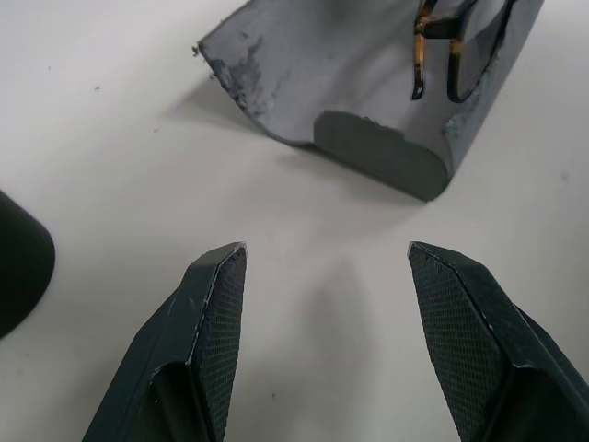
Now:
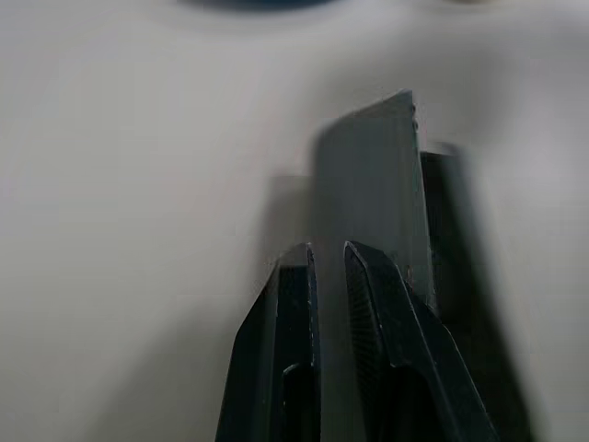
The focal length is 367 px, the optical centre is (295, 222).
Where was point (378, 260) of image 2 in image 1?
on the gripper
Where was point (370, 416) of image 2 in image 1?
on the gripper
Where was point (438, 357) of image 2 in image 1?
on the gripper
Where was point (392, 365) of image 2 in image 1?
on the gripper
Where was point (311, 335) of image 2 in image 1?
on the gripper
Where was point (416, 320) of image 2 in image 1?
on the gripper
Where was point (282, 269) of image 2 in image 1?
on the gripper
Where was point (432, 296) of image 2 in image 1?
on the gripper
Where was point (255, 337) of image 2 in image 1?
on the gripper
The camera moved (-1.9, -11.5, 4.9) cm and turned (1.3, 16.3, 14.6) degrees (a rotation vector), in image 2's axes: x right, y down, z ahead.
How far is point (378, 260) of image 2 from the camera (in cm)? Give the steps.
In image 1: it moves with the camera, so can't triangulate
Depth ≈ 7.9 cm
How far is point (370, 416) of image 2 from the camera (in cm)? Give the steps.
In image 1: it moves with the camera, so can't triangulate
Depth ≈ 6.7 cm
